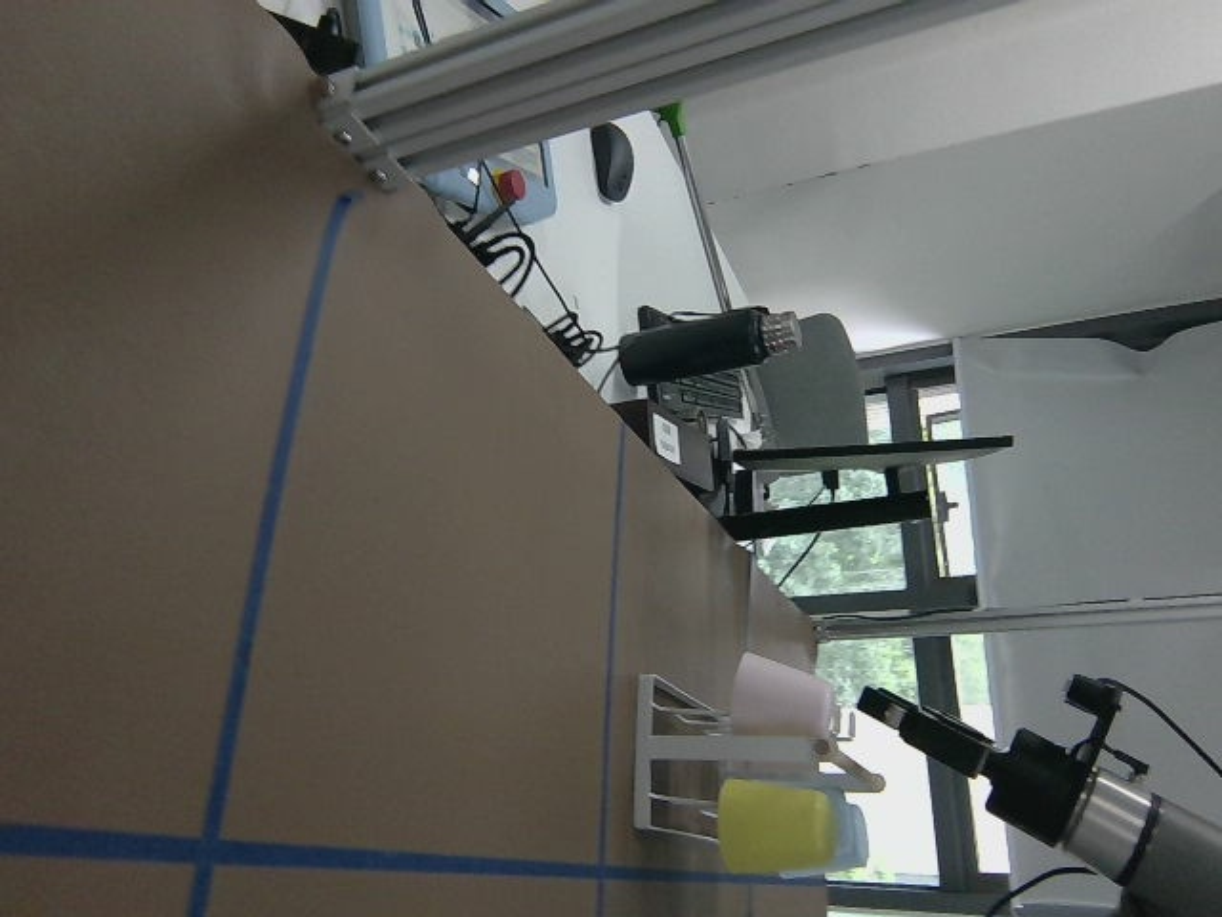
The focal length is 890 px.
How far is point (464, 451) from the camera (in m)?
0.580
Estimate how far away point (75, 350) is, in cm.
35.9
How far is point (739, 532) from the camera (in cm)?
107.3
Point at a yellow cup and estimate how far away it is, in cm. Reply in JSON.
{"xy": [774, 826], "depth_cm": 74.2}
